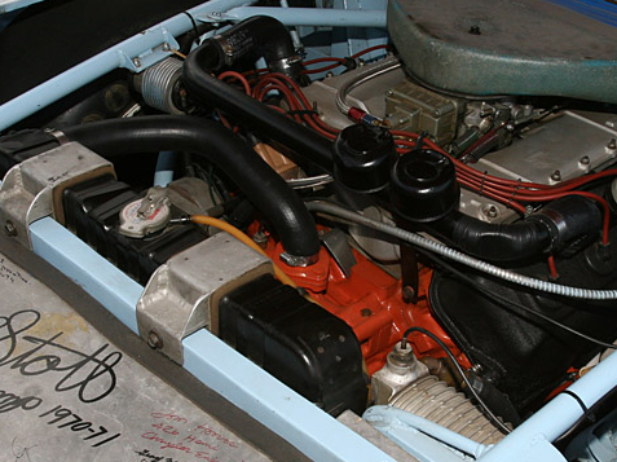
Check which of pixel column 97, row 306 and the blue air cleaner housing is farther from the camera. blue air cleaner housing
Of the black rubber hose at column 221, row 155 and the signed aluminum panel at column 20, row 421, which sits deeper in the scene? black rubber hose
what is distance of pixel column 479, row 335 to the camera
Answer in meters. 1.65
